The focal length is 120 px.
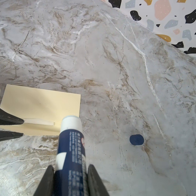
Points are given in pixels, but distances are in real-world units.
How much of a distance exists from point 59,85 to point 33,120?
12.2 cm

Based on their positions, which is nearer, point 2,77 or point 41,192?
point 41,192

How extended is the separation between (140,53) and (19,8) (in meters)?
0.472

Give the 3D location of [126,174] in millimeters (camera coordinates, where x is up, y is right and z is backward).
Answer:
(-179, 68, -329)

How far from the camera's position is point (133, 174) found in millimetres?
333

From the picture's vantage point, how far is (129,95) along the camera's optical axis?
41.1 centimetres

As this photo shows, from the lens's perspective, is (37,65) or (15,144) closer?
(15,144)

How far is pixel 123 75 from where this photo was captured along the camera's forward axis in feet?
1.414

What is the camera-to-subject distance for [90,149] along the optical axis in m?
0.323

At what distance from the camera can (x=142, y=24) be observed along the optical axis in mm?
561

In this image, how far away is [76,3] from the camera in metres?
0.493

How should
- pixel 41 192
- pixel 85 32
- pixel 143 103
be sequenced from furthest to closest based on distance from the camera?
pixel 85 32
pixel 143 103
pixel 41 192

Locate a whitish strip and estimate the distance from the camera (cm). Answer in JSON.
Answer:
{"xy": [39, 121], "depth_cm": 30.5}

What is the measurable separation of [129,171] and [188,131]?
0.215 m

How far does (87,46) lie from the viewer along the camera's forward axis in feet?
1.425

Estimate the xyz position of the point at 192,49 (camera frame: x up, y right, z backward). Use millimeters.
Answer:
(165, 335, -549)

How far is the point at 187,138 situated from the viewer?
412mm

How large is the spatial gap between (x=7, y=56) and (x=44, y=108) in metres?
0.204
